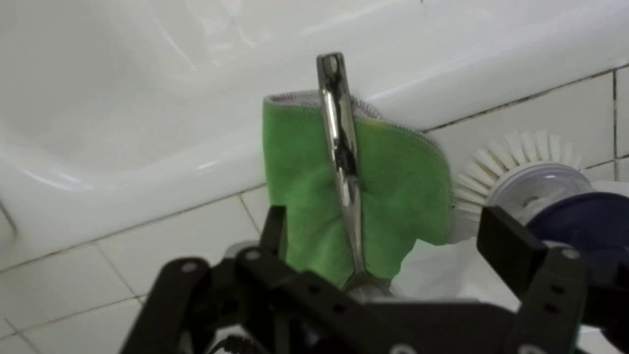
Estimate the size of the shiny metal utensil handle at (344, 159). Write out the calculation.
Physical span ≈ 13.3 cm
Opposite edges: (328, 54), (362, 271)
Span in pixels = sqrt((362 - 328)^2 + (271 - 54)^2) = 220 px
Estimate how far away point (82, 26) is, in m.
0.209
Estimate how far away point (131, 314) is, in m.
0.271
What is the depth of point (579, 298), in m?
0.088
